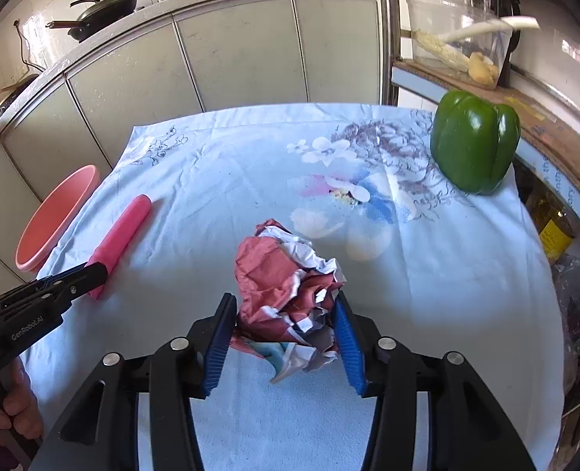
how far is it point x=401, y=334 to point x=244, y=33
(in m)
Approx. 0.864 meters.
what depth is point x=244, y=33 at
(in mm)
Approx. 570 millimeters.
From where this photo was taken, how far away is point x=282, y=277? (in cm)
Approx. 10.6 centimeters.
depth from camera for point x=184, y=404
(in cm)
Approx. 4.9 centimeters.
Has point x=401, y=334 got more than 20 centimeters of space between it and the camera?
No.
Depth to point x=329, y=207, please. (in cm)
Approx. 18.3 centimeters.
